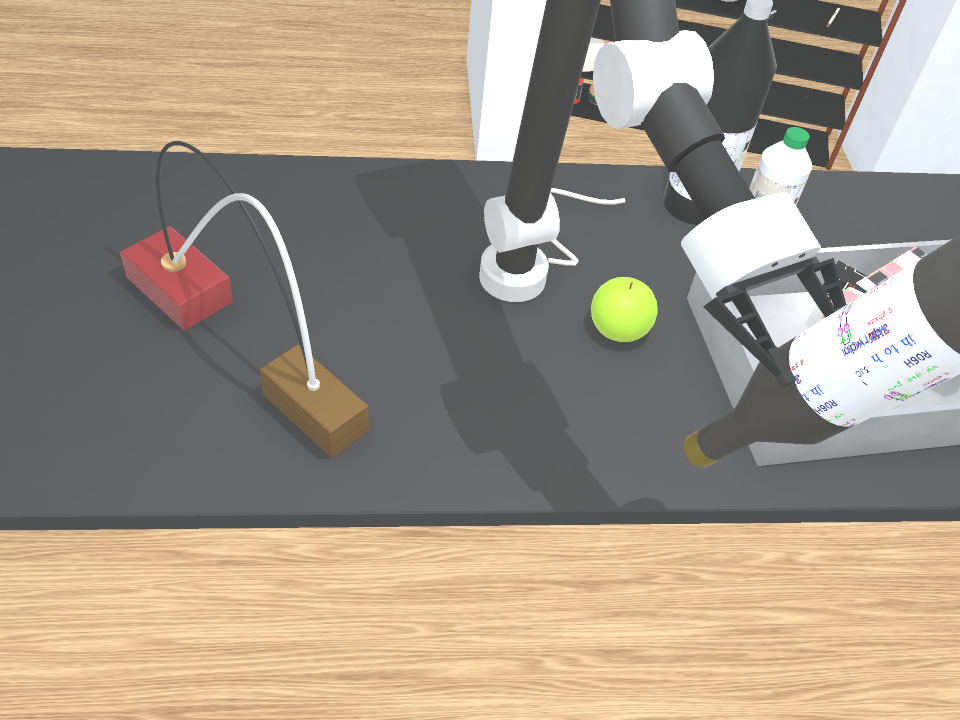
What depth does the camera see the bottle at (851, 363) at, in meters?
The bottle at (851, 363) sits about 0.65 meters away.
Please report the distance between the lens and the surface at (531, 345). Give it in meters.
Maybe 1.19 meters.
Depth estimate for the surface at (397, 130), please. Give it in meters.
I'd say 2.87 meters.
Ranking the surface at (376, 530) and the surface at (737, 140) by distance from the camera, which comes out farther?
It would be the surface at (376, 530).
Please tell me the depth of the surface at (563, 225) as seen from the camera. Give it in meters.
The camera is 1.33 meters from the surface at (563, 225).
How far is the surface at (281, 383) from where the picture was taken, in meters?
Roughly 1.06 meters.
